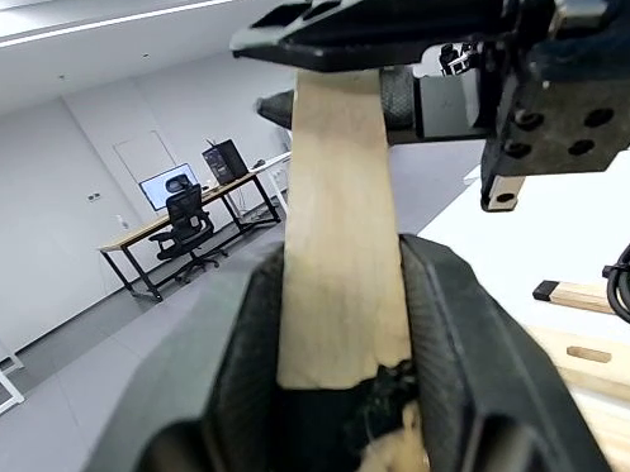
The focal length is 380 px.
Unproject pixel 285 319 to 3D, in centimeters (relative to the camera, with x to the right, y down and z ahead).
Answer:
(-0.6, 1.8, 8.0)

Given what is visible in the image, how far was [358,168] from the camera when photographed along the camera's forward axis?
9.9cm

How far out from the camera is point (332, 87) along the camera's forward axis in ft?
0.361

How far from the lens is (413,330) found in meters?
0.076

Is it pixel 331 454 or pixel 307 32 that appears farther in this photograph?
pixel 307 32

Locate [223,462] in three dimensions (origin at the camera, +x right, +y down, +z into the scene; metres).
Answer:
(-0.013, 0.032, 0.055)

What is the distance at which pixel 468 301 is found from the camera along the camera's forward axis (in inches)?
2.54

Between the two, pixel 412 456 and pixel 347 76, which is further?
pixel 347 76

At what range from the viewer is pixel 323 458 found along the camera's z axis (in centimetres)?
7.0

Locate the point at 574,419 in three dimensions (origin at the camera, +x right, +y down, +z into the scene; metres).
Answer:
(0.033, 0.023, 0.048)

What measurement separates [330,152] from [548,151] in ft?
0.212

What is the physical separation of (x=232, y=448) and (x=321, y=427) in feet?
0.067

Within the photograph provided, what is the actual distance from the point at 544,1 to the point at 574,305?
0.336 meters

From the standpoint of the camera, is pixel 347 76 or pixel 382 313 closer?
pixel 382 313

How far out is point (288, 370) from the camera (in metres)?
0.075

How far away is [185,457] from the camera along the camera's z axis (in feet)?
0.171

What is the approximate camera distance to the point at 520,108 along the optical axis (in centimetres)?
10.4

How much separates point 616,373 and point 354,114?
0.924 feet

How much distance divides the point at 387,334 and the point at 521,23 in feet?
0.289

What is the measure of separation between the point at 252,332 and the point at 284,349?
1.4cm

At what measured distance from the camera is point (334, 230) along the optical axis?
0.300ft
